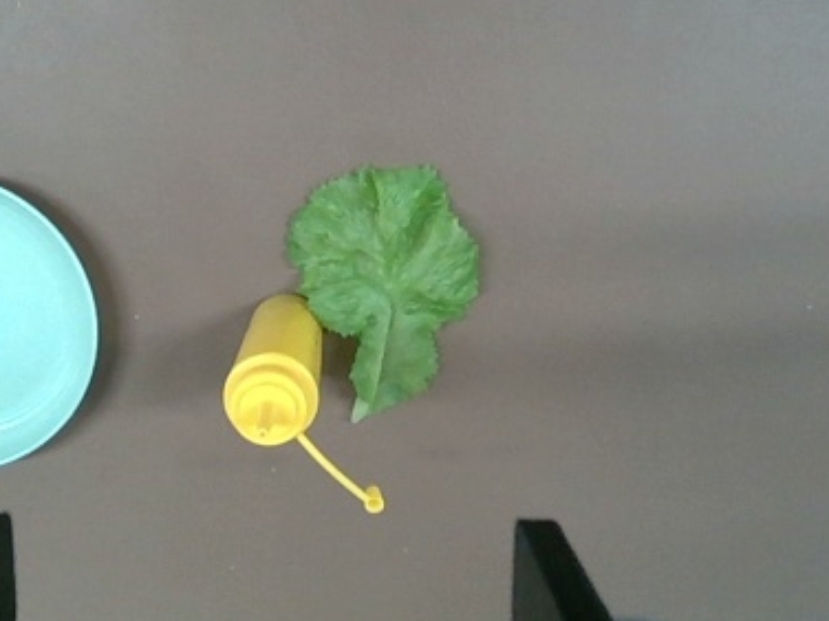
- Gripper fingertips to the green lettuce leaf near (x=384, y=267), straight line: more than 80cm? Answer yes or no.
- no
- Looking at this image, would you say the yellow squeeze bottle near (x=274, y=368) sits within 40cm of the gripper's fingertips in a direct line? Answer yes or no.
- yes
